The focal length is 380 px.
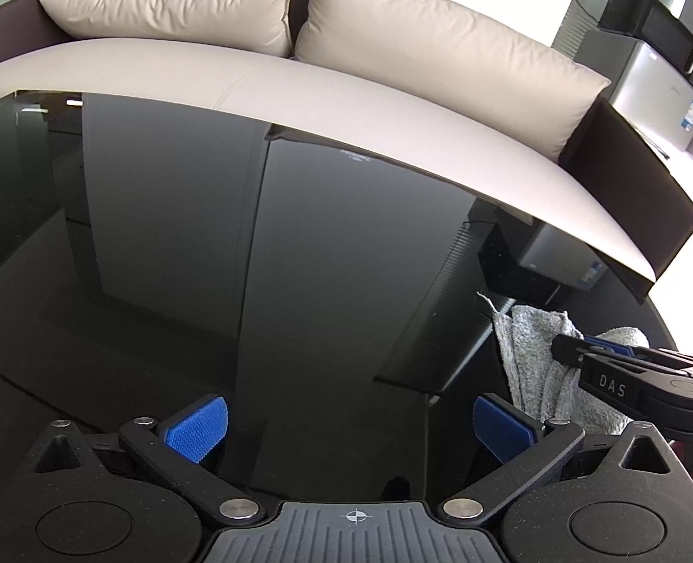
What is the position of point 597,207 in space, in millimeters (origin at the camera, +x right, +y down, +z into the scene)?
(664, -209, 836)

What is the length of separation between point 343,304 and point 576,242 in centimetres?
39.1

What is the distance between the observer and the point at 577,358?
0.200 meters

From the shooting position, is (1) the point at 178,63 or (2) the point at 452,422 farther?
(1) the point at 178,63

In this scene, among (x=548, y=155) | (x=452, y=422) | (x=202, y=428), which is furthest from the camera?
(x=548, y=155)

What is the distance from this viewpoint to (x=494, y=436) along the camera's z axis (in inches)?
4.54

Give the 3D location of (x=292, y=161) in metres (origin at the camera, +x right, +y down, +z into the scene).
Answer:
(-0.056, -0.123, 0.374)

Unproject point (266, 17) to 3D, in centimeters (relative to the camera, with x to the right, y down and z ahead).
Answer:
(-22.2, -72.5, 83.7)

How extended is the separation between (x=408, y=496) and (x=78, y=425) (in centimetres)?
16.0

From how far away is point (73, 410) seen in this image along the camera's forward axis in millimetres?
139

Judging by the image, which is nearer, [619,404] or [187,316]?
[619,404]

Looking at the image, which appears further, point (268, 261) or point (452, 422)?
point (268, 261)

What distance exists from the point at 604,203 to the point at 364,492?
1.163 m

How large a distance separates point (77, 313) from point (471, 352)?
24.7cm

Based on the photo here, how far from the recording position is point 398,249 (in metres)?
0.304

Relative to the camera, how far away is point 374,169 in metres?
0.411

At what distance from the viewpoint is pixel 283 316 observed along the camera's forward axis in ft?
0.721

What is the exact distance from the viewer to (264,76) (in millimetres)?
719

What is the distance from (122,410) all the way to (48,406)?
0.043m

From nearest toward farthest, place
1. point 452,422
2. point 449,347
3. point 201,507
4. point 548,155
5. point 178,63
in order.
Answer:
point 201,507, point 452,422, point 449,347, point 178,63, point 548,155

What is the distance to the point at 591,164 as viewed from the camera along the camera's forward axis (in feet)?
3.404

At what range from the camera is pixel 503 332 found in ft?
0.832

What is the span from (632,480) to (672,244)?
37.54 inches
